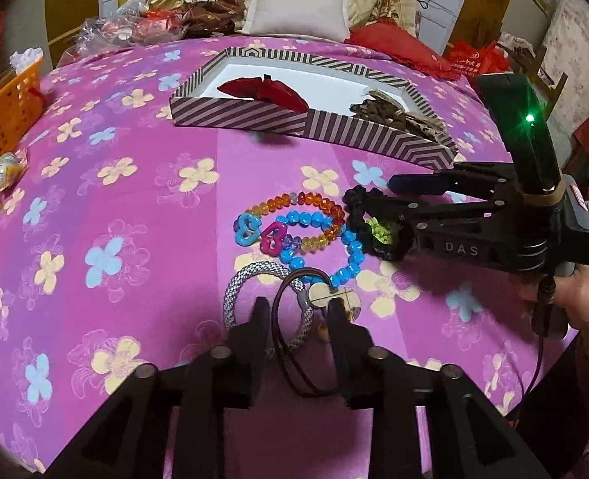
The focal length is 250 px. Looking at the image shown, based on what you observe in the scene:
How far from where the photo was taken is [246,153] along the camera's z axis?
22.6 cm

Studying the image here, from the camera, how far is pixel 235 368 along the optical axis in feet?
0.23

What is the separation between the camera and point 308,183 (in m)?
0.21

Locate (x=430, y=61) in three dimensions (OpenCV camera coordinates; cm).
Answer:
(45.3, -59.9, 59.7)

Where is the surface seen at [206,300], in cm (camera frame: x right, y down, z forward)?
(-5.4, 3.8, 14.6)

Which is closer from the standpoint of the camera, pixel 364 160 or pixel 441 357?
pixel 441 357

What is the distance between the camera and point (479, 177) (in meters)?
0.16

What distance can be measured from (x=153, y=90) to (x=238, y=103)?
184 mm

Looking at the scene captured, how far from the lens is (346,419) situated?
0.12 metres

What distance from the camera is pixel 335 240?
184mm

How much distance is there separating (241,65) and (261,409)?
0.48 meters

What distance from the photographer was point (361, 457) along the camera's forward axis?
0.10 metres

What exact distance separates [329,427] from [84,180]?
29.4cm

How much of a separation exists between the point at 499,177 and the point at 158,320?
0.874 ft

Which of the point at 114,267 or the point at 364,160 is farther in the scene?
the point at 364,160

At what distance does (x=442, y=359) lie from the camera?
0.14 metres

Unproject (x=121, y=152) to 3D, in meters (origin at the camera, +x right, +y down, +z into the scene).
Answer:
(-0.183, -0.093, 0.210)

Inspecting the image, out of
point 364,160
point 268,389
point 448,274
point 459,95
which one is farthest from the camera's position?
point 459,95

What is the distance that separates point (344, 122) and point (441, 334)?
8.24 inches

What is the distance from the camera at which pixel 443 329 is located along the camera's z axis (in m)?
0.16

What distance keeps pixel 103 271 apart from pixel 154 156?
125 mm

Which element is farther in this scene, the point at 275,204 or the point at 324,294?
the point at 275,204

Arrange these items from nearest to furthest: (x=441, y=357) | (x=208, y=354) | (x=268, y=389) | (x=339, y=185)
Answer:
(x=208, y=354)
(x=268, y=389)
(x=441, y=357)
(x=339, y=185)
